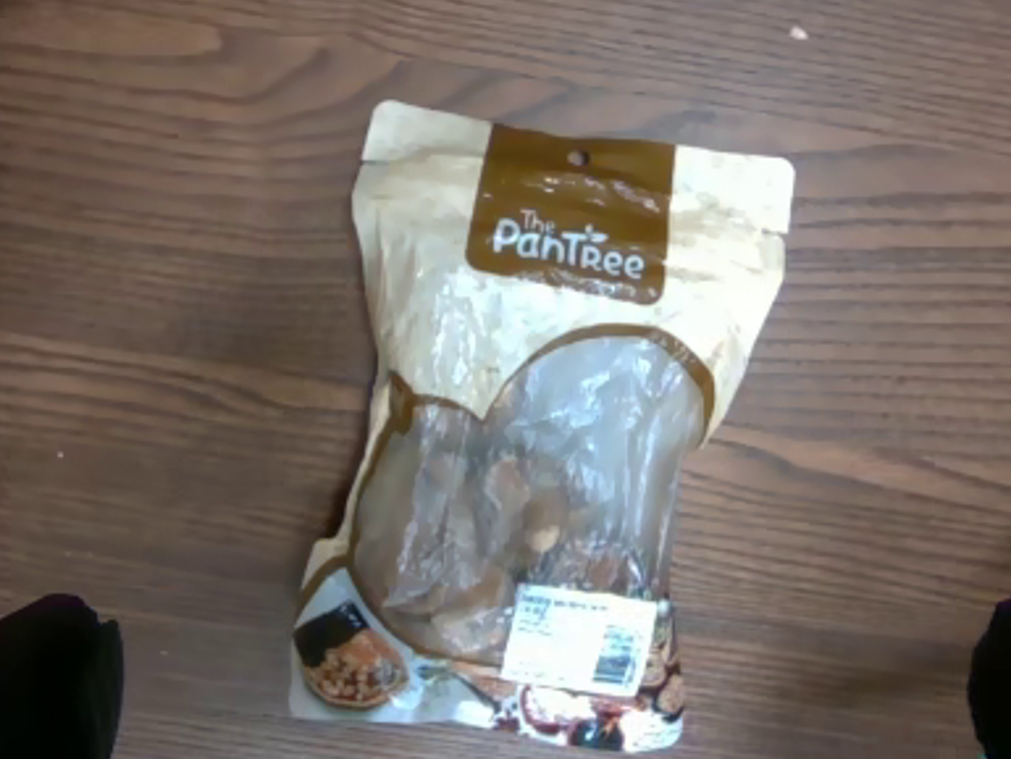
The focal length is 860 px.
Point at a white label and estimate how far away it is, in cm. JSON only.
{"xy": [584, 642], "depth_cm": 29.6}
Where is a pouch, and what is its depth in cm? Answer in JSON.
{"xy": [529, 489], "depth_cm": 29.7}
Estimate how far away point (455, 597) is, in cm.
29.4
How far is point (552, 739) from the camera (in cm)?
31.0
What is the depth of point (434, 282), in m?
0.292
